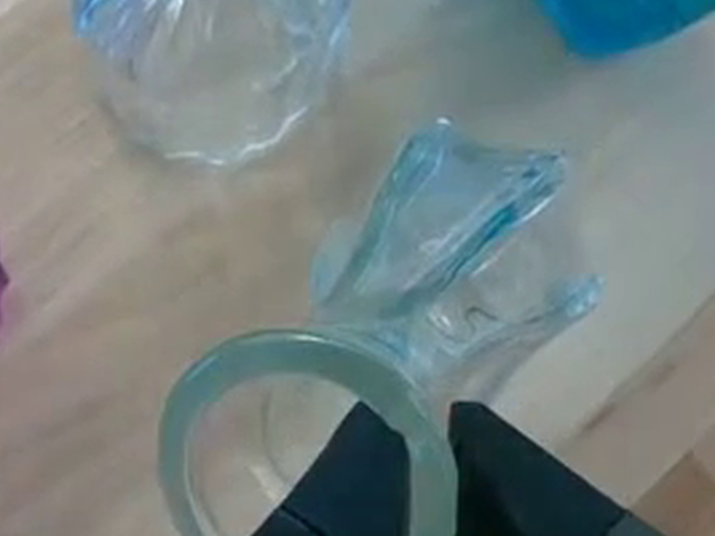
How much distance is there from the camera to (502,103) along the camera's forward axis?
0.256m

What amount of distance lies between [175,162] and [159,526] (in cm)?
9.8

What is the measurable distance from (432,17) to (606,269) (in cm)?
9.0

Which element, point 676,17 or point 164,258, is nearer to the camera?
point 676,17

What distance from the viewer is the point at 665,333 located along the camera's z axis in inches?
9.99

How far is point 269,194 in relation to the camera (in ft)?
0.793

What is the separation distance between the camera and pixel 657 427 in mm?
402

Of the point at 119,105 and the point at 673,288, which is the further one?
the point at 673,288

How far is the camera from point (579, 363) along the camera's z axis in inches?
9.75

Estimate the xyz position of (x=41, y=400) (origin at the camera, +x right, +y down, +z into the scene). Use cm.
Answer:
(-8.2, 3.5, 22.4)

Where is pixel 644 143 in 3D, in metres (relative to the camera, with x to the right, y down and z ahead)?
(0.086, -0.037, 0.261)

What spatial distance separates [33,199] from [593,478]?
0.278 m

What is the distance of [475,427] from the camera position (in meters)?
0.095

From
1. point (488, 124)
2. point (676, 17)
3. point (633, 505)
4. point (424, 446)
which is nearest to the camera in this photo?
point (424, 446)

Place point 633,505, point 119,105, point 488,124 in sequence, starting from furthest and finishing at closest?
point 633,505 > point 488,124 > point 119,105

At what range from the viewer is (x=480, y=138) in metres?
0.253

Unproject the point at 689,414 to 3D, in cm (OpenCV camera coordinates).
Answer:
(15.6, 6.9, 40.5)

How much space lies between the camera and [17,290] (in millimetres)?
228

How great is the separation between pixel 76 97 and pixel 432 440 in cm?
17.8

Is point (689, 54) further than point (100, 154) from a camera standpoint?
Yes

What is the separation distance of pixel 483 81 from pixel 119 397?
0.137 m

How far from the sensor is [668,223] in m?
0.258

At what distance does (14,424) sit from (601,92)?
0.625ft
